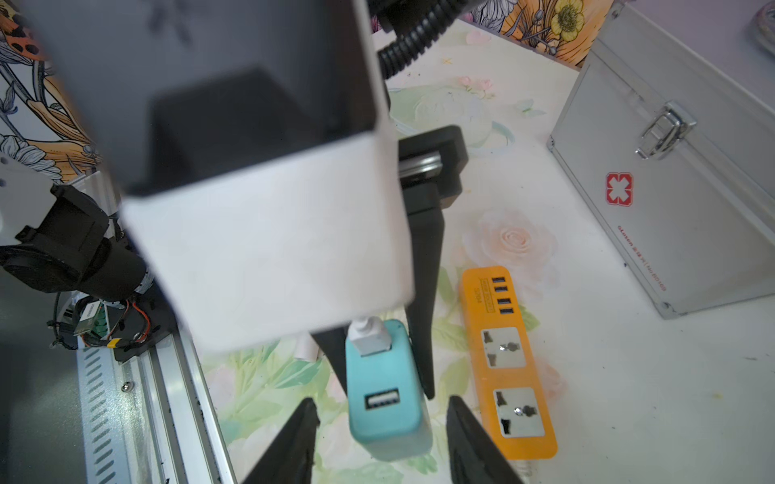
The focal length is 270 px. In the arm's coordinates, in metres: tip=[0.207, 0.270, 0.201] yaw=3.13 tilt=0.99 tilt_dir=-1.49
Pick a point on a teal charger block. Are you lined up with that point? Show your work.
Teal charger block: pixel (386, 397)
Spot straight below the gripper: (382, 407)
Gap right in the picture ≈ 0.001 m
Gap up in the picture ≈ 0.003 m
Picture right, in the arm's axes = (cos(yaw), sin(yaw)) = (cos(3.13), sin(3.13)) = (-1.000, 0.012)
Picture up, in the arm's axes = (-sin(yaw), cos(yaw)) = (-0.012, -1.000)
Move = gap right * picture right + gap up * picture up = 0.001 * (-1.000, 0.012) + 0.003 * (-0.012, -1.000) = (-0.001, -0.003) m
Goal = tip + move = (0.207, 0.270) + (-0.001, -0.003) = (0.206, 0.267) m
Distance to move = sqrt((-0.001)^2 + (-0.003)^2) = 0.003 m
Lined up (within 0.02 m)? 0.003 < 0.02, so yes
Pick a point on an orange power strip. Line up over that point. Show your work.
Orange power strip: pixel (510, 392)
Spot straight below the gripper: (382, 407)
Gap right in the picture ≈ 0.088 m
Gap up in the picture ≈ 0.017 m
Picture right, in the arm's axes = (cos(yaw), sin(yaw)) = (cos(3.13), sin(3.13)) = (-1.000, 0.012)
Picture up, in the arm's axes = (-sin(yaw), cos(yaw)) = (-0.012, -1.000)
Move = gap right * picture right + gap up * picture up = 0.088 * (-1.000, 0.012) + 0.017 * (-0.012, -1.000) = (-0.088, -0.016) m
Goal = tip + move = (0.207, 0.270) + (-0.088, -0.016) = (0.119, 0.254) m
Distance to move = sqrt((-0.088)^2 + (-0.016)^2) = 0.089 m
Already lined up (within 0.02 m)? 0.089 >= 0.02, so no
